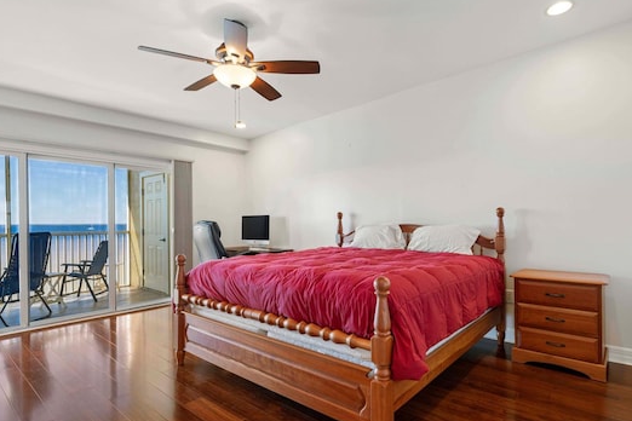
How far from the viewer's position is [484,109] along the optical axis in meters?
3.20

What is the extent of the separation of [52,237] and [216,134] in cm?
255

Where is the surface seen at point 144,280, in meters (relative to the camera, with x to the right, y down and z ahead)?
(-2.61, 1.08, 5.25)

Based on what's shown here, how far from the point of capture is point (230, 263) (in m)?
2.60

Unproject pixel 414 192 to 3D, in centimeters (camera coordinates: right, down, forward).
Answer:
(111, -19, 370)

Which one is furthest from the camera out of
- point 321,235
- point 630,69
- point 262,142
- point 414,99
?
point 262,142

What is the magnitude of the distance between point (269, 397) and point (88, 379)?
54.5 inches

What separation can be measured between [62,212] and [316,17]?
3.91m

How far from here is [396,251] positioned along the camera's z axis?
3369 millimetres

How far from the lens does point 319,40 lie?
2779 millimetres

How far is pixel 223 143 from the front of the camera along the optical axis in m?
5.58

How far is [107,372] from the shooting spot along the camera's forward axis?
261 cm

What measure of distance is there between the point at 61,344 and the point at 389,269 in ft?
10.6

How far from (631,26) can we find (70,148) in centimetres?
564

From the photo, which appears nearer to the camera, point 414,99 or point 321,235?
point 414,99

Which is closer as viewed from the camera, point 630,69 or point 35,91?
point 630,69

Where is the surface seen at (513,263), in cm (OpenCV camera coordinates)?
(182, 49, 297)

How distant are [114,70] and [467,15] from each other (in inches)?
122

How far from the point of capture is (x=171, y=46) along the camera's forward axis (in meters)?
2.86

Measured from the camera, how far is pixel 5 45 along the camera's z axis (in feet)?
9.39

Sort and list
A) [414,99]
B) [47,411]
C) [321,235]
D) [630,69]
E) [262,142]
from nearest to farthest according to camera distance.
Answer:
[47,411], [630,69], [414,99], [321,235], [262,142]

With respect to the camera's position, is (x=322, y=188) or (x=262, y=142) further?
(x=262, y=142)

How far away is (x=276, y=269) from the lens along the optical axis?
2195mm
